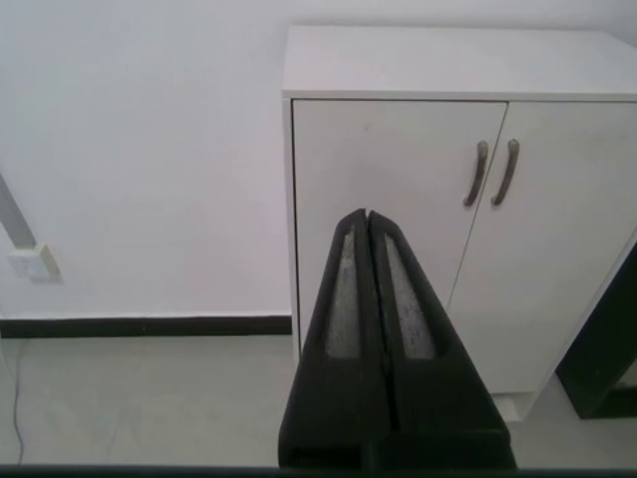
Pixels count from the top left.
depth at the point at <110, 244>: 0.915 m
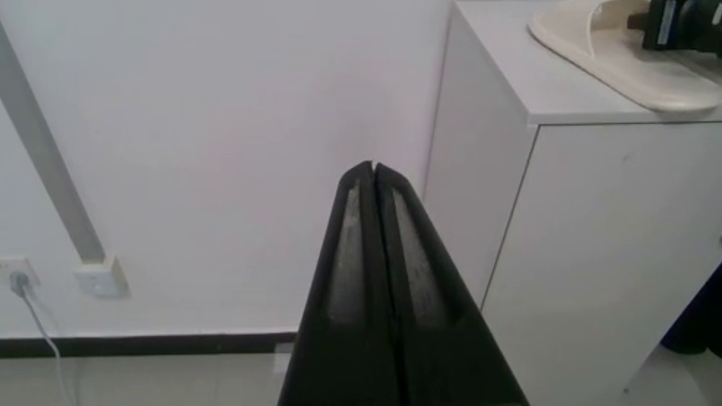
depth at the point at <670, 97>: 0.358 m
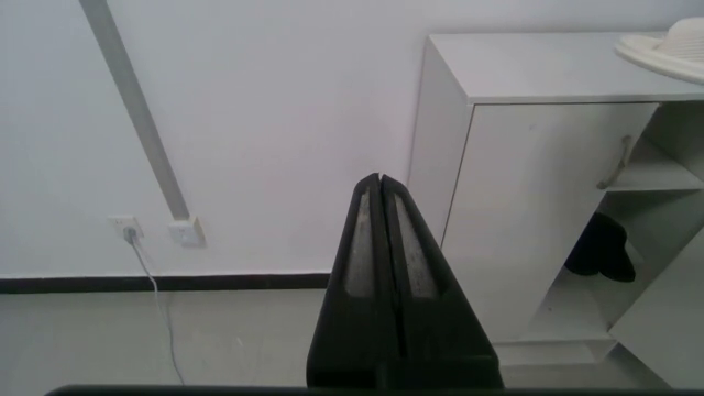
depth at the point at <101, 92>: 0.682 m
